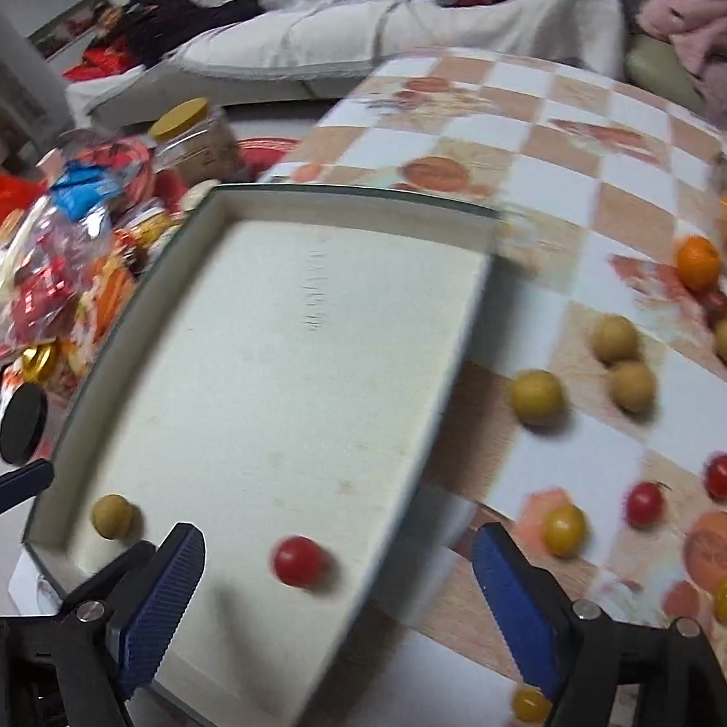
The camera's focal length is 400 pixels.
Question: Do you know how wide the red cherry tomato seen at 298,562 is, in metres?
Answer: 0.023 metres.

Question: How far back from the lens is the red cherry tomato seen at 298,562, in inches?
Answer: 6.3 inches.

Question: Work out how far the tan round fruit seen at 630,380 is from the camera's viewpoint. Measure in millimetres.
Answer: 146 millimetres.

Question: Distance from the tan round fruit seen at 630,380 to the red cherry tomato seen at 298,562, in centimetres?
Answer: 17.0 centimetres.

